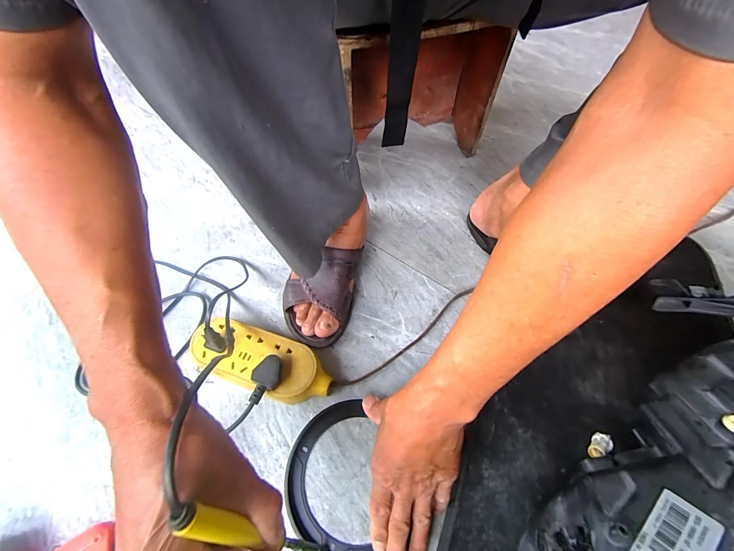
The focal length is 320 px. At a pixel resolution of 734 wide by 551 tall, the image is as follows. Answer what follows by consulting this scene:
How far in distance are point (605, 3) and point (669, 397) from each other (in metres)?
0.376

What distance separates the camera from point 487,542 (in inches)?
12.85

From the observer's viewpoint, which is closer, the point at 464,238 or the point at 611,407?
the point at 611,407

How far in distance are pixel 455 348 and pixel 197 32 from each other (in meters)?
0.251

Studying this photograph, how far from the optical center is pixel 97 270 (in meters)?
0.201

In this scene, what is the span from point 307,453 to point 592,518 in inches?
10.84

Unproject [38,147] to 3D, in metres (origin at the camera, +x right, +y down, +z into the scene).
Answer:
(-0.202, -0.079, 0.194)

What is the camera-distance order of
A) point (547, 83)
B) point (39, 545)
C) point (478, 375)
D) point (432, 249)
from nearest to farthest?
point (478, 375)
point (39, 545)
point (432, 249)
point (547, 83)

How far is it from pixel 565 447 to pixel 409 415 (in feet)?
0.767

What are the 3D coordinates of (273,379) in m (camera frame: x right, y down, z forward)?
(-0.110, 0.122, 0.369)

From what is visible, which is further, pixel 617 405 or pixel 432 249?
pixel 432 249

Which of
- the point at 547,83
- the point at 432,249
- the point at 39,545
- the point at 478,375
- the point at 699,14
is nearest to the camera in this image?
the point at 699,14

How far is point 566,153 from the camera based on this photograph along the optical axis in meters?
0.194

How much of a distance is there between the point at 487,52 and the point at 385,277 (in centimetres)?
40.6

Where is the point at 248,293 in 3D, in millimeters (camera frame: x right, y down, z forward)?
(-182, 28, 481)

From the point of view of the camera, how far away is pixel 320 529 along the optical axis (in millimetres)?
334

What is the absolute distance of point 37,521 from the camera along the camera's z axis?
0.333m

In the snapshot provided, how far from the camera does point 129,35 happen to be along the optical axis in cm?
15.3

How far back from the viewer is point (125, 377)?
0.193 meters

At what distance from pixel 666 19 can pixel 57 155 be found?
336mm

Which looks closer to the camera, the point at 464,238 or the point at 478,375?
the point at 478,375

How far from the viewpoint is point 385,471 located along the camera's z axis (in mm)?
302

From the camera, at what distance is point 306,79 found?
0.726 feet
